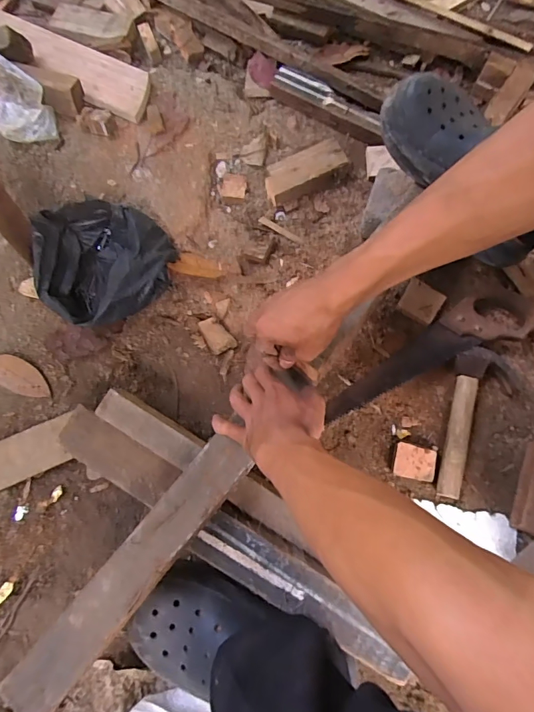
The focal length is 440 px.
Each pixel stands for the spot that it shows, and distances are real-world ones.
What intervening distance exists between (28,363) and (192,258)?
0.974 feet

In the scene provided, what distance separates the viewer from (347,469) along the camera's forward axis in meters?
0.297

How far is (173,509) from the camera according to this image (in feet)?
1.549

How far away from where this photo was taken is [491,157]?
28.8 cm

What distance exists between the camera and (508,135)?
0.283 m

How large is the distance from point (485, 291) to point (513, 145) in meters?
0.426

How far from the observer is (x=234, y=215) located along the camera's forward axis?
746 mm

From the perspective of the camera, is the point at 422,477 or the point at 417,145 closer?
the point at 417,145

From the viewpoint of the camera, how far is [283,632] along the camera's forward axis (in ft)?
1.410

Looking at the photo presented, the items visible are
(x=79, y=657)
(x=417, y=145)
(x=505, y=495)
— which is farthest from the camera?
(x=505, y=495)

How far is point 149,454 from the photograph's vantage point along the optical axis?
1.807 ft

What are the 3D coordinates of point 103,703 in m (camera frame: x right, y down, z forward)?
(-0.191, 0.406, 0.509)

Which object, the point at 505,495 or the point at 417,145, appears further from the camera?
the point at 505,495

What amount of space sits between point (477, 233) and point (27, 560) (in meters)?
0.632

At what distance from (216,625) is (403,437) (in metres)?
0.342

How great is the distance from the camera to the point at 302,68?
0.785m

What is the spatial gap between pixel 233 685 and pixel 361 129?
2.600 feet

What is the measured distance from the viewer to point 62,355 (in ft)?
2.107

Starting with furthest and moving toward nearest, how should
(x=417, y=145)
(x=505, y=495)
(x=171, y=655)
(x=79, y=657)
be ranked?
(x=505, y=495) > (x=417, y=145) > (x=171, y=655) > (x=79, y=657)

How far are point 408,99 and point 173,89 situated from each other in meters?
0.479

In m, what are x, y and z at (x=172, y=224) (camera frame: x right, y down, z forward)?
(-0.157, -0.219, 0.724)

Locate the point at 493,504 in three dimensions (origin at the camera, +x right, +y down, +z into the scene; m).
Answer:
(0.309, 0.203, 0.595)

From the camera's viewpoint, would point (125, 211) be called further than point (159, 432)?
Yes
